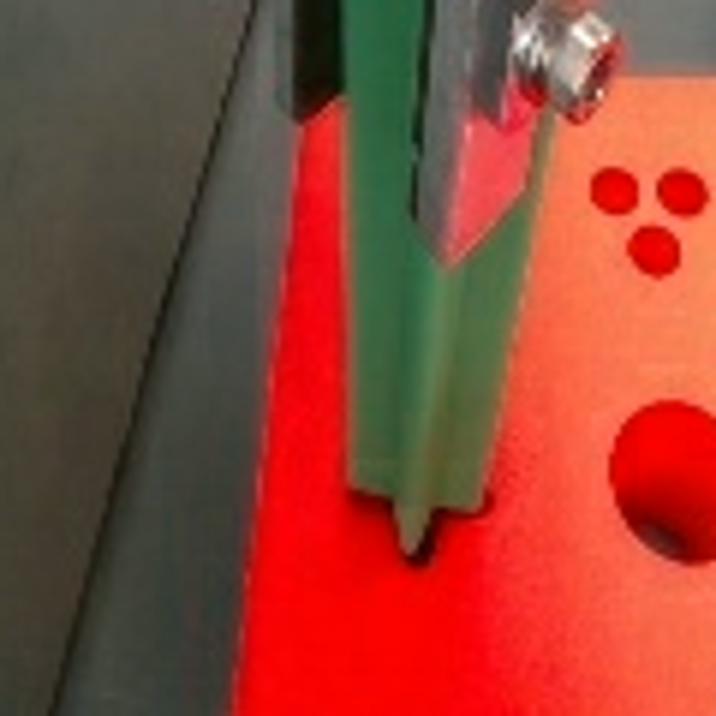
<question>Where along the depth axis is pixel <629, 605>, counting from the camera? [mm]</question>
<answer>226 mm.</answer>
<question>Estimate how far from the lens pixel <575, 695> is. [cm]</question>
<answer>22 cm.</answer>
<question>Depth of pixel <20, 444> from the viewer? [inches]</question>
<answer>11 in.</answer>
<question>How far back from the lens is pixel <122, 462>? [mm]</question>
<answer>307 mm.</answer>
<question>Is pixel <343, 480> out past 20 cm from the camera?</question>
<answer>Yep.</answer>
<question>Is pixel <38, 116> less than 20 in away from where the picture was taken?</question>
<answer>Yep.</answer>
